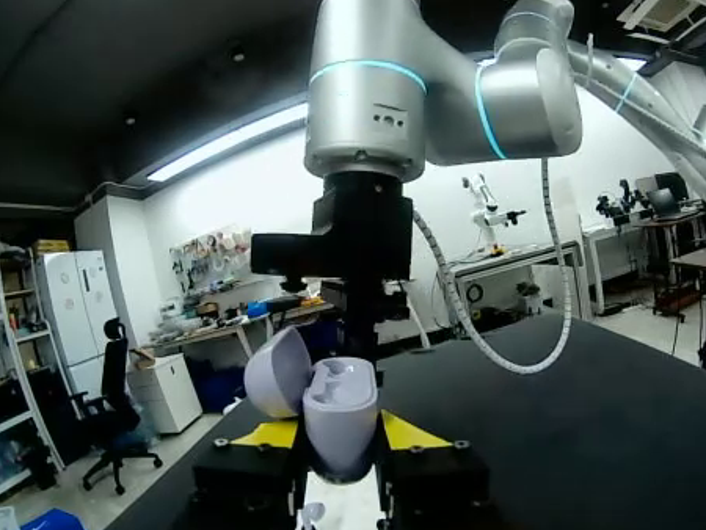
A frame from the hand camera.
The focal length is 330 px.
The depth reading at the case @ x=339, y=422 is 9 cm.
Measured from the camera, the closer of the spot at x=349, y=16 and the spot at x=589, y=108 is the spot at x=349, y=16.
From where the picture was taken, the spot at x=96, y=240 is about 295 cm away.
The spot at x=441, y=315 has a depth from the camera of 302 cm.
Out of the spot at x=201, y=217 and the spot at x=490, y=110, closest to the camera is the spot at x=490, y=110.
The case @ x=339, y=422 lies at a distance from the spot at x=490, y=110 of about 25 cm.
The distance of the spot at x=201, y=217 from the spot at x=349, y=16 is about 360 cm.
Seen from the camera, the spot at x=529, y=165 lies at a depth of 285 cm.
